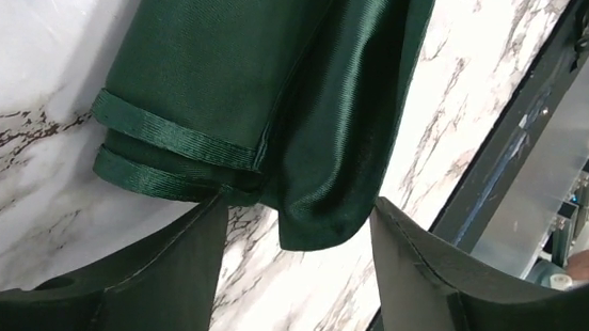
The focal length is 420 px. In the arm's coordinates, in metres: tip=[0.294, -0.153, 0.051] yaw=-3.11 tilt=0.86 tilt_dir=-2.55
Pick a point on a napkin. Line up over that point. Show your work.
Napkin: pixel (270, 52)
Where the gripper would land: (290, 201)
Gap right in the picture ≈ 0.008 m, ignoring height (the point only appears left of the landing spot because of the viewpoint)
Gap up in the picture ≈ 0.050 m
Picture right, in the arm's axes = (cos(yaw), sin(yaw)) = (cos(-3.11), sin(-3.11)) = (-1.000, -0.032)
Picture up, in the arm's axes = (-sin(yaw), cos(yaw)) = (0.032, -1.000)
Move = gap right · picture right + gap up · picture up = 0.008 · (-1.000, -0.032) + 0.050 · (0.032, -1.000) = (-0.006, -0.050) m
New position = tip + move = (0.294, -0.153) + (-0.006, -0.050) = (0.288, -0.203) m
Distance to move = √((-0.006)² + (-0.050)²) = 0.050 m
Lined up to begin with (within 0.02 m)? 0.050 ≥ 0.02, so no
